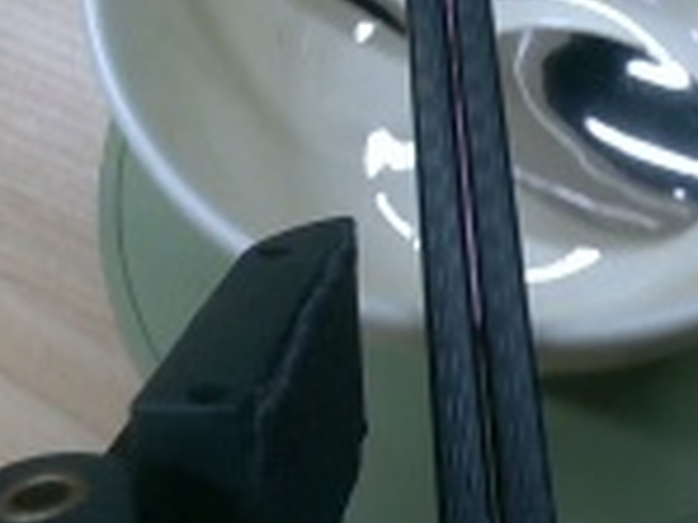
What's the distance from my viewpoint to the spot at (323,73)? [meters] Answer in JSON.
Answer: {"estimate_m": 0.187}
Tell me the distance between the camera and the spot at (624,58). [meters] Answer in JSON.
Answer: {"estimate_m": 0.175}
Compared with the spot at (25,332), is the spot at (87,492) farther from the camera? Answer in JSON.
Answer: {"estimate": false}
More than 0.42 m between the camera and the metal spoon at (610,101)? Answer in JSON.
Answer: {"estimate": false}
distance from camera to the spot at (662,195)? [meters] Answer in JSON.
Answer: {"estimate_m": 0.169}
